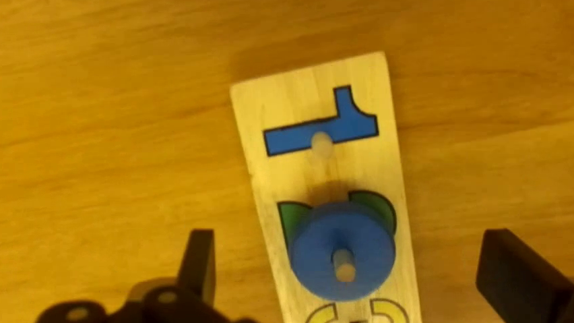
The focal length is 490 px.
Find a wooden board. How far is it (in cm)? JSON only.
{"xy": [294, 92], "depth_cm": 17.4}
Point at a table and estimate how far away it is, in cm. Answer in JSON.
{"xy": [32, 116], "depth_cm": 18.8}
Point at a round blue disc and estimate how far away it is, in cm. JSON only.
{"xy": [310, 253], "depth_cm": 18.2}
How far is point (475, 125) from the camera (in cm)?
18.0
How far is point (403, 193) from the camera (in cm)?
18.4
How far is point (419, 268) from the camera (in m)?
0.20
